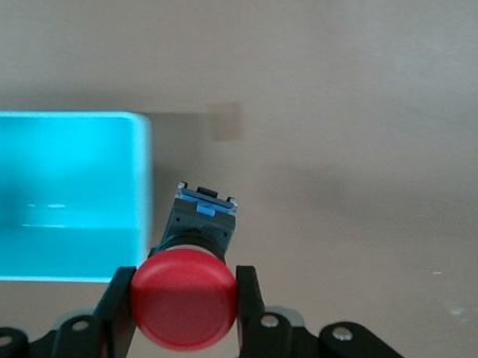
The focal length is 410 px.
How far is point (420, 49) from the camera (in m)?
0.303
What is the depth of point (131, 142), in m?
0.315
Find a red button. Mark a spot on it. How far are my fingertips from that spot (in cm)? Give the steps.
Where the fingertips would meet: pixel (186, 290), depth ≈ 16.4 cm
Red button: pixel (183, 289), depth ≈ 13.8 cm
Forward = object depth - fingertip depth = 13.8 - 16.4 = -2.6 cm
Right of the fingertips ≈ 0.1 cm
Down from the fingertips ≈ -1.0 cm
Distance = √(forward² + right² + down²) = √((-2.6)² + 0.1² + (-1.0)²) = 2.8 cm
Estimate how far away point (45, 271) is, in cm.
26.5
